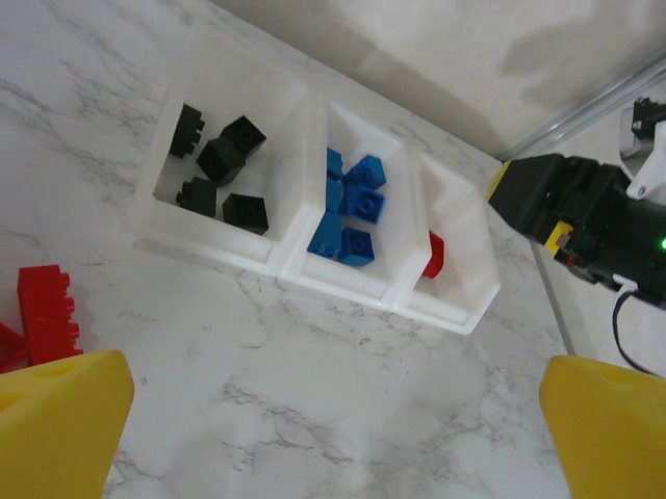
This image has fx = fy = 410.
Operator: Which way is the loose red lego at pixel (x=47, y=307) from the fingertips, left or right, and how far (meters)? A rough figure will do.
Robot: left 0.16
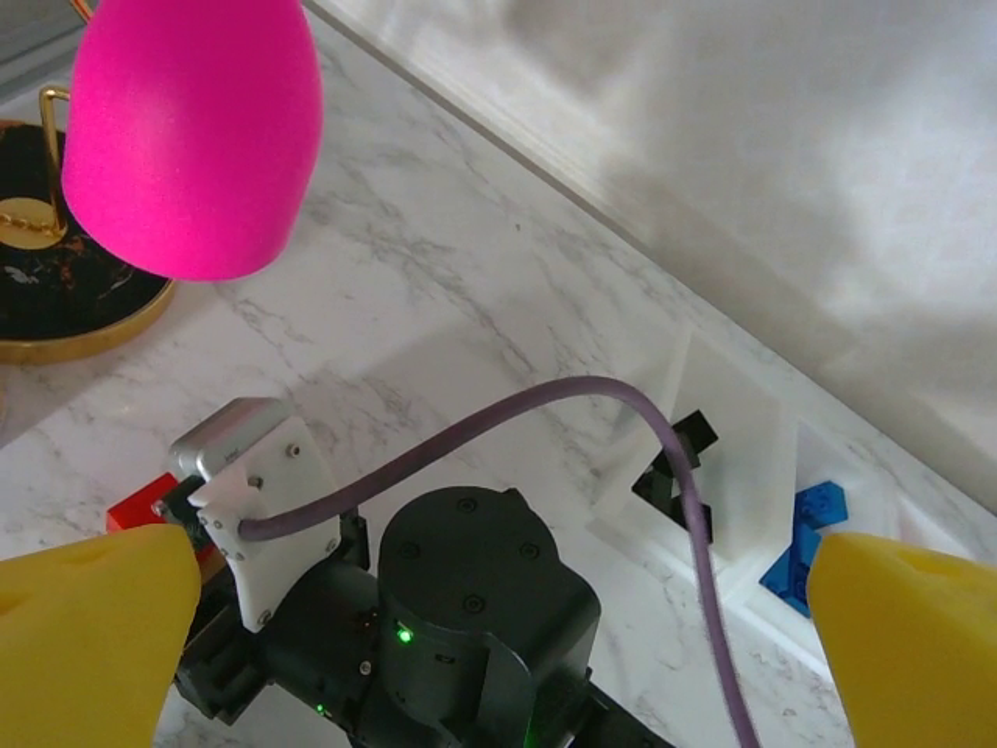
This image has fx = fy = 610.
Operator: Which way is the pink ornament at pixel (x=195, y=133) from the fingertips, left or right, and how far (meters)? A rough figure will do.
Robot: left 0.10
